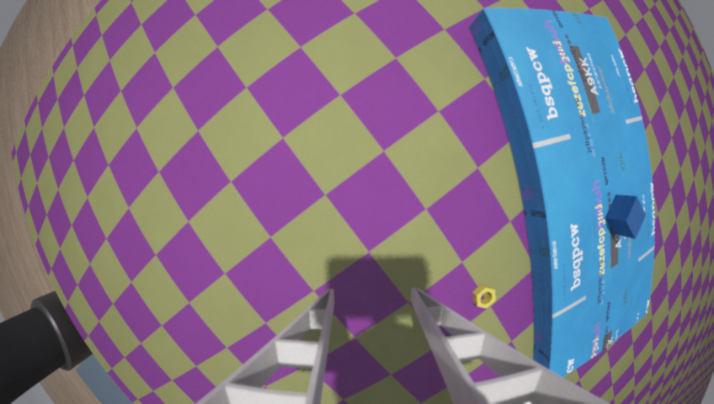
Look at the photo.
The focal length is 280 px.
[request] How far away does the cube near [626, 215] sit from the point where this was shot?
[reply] 4.5in
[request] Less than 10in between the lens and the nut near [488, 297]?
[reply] yes
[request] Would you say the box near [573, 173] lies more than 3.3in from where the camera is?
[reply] yes
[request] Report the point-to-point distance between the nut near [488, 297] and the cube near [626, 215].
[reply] 4.1in
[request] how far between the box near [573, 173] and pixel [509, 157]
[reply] 1.7in
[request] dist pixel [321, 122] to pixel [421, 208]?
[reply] 2.9in
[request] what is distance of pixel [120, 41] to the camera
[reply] 5.6in
